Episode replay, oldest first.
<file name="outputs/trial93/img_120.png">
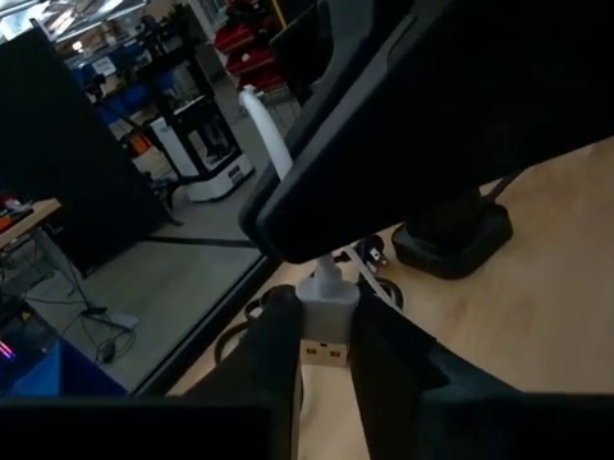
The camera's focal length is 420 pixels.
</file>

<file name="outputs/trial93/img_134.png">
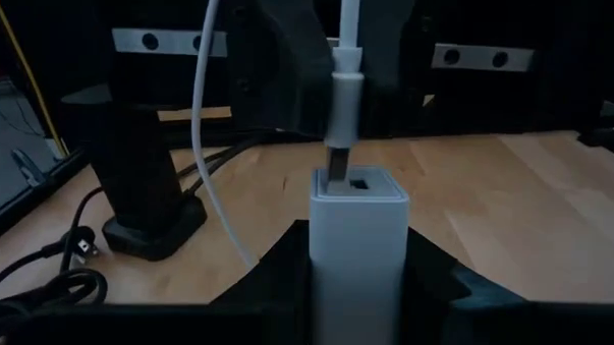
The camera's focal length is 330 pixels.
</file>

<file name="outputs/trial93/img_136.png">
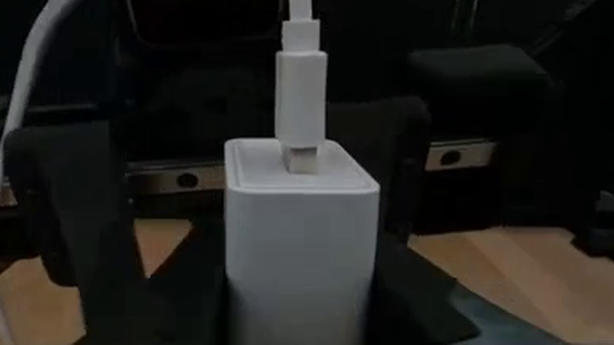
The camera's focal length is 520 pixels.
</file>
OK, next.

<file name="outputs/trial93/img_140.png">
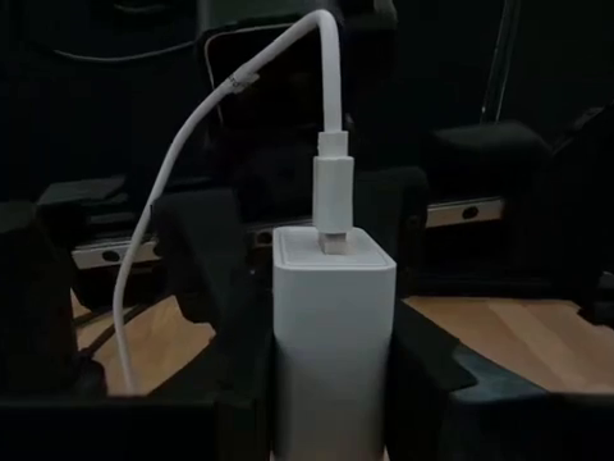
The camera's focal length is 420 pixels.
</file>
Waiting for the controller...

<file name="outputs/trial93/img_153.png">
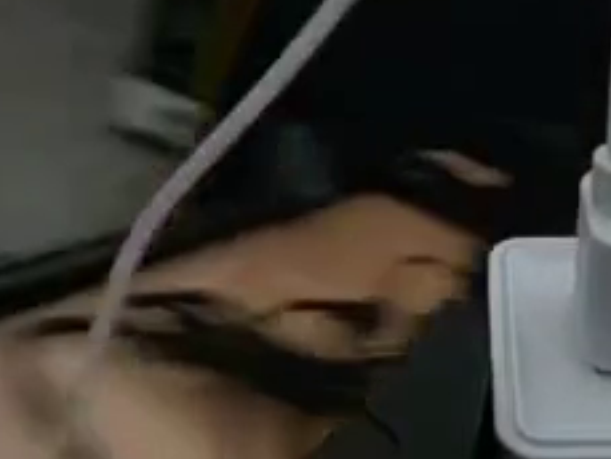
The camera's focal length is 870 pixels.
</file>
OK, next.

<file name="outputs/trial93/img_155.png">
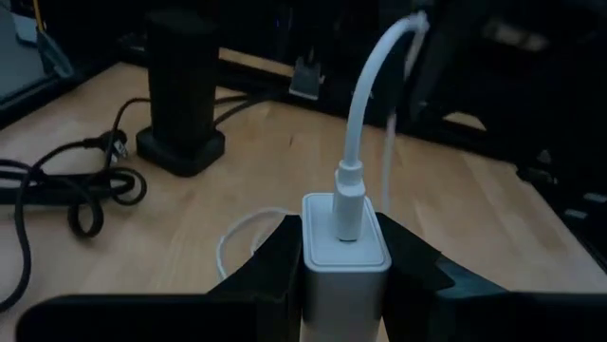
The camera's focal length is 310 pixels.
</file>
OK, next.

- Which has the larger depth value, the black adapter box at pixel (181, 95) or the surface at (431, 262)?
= black adapter box at pixel (181, 95)
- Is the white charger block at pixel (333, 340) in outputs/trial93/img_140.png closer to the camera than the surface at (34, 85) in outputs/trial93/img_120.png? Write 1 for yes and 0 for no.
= 1
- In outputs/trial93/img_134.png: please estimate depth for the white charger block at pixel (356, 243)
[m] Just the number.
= 0.08
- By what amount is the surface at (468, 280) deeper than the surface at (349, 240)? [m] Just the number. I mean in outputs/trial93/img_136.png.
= 0.35
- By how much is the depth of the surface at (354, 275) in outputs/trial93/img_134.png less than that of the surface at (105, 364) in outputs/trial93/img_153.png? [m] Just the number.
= 0.34
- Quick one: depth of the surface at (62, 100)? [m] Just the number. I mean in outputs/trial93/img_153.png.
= 3.12
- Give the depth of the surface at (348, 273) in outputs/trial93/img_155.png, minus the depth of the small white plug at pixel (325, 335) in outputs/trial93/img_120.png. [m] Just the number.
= -0.03
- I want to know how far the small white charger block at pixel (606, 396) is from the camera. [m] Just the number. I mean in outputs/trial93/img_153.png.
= 0.08
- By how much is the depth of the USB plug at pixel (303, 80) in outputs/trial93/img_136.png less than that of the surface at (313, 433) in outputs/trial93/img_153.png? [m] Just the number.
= 0.31
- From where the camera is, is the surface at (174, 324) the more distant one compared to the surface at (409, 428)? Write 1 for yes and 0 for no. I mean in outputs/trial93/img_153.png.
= 1
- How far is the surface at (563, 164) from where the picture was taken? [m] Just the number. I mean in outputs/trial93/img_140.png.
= 0.48
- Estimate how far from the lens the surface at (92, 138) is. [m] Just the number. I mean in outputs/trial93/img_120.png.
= 2.81
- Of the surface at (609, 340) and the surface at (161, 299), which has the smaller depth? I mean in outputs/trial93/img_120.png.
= surface at (609, 340)
